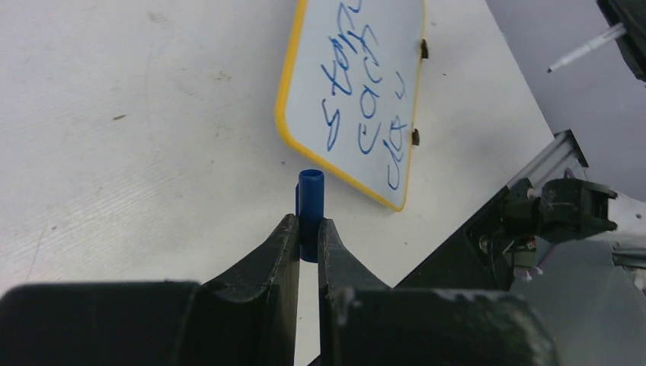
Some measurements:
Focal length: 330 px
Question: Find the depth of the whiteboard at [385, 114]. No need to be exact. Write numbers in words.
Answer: Forty centimetres.

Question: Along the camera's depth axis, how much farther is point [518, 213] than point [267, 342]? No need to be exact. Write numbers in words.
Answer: Forty-seven centimetres.

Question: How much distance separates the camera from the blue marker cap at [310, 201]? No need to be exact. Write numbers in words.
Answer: Fourteen centimetres.

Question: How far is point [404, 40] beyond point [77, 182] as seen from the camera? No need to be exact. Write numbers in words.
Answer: Fourteen centimetres.

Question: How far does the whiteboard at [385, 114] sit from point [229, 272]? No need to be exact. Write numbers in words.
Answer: Thirty-five centimetres.

